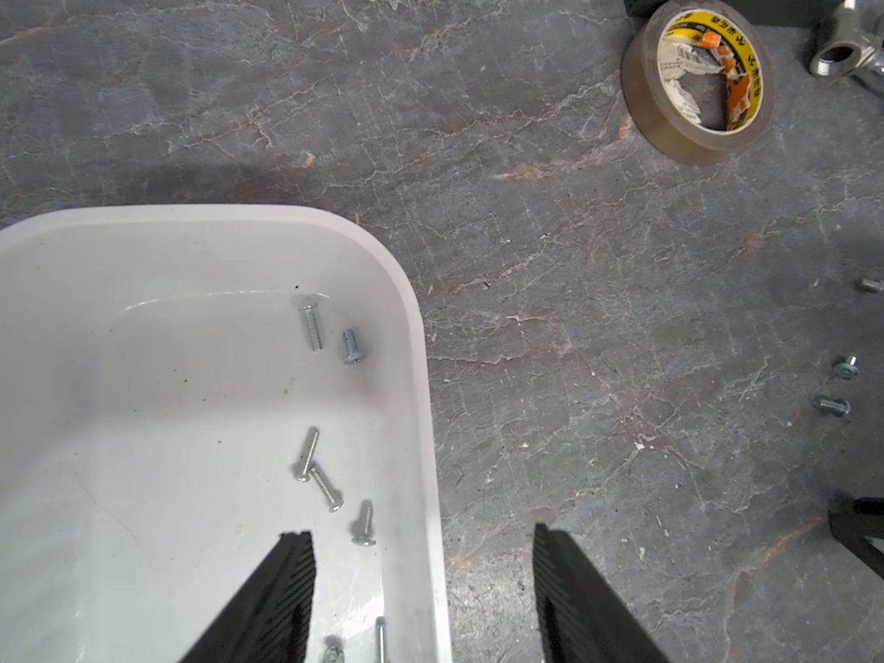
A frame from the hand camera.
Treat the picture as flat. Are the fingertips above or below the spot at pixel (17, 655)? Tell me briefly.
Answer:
In the picture, the fingertips are above the spot at pixel (17, 655).
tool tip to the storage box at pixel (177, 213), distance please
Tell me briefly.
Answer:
Estimated at 0.131m.
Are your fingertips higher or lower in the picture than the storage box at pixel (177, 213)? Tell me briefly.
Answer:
The fingertips are lower in the picture.
